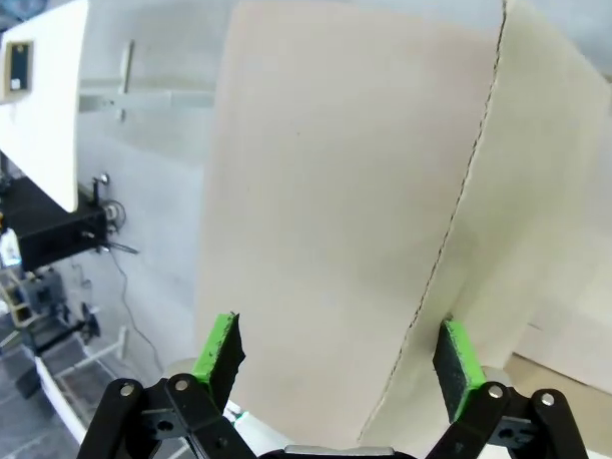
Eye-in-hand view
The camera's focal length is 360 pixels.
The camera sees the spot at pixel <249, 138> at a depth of 40.8 cm.
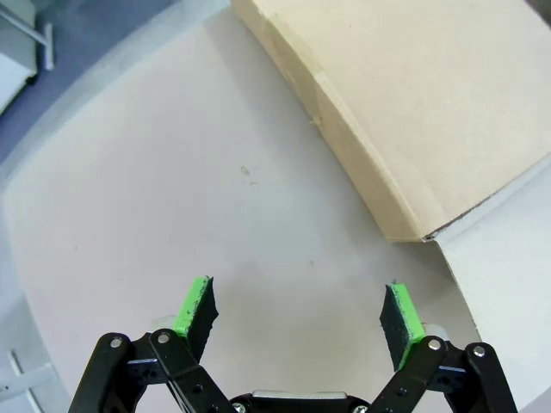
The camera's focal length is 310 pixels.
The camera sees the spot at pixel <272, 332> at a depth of 24.2 cm.
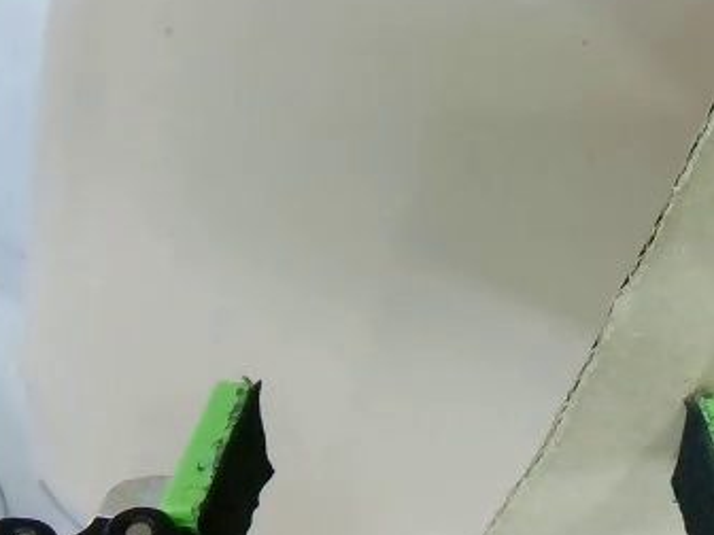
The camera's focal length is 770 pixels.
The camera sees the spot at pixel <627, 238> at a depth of 28.6 cm.
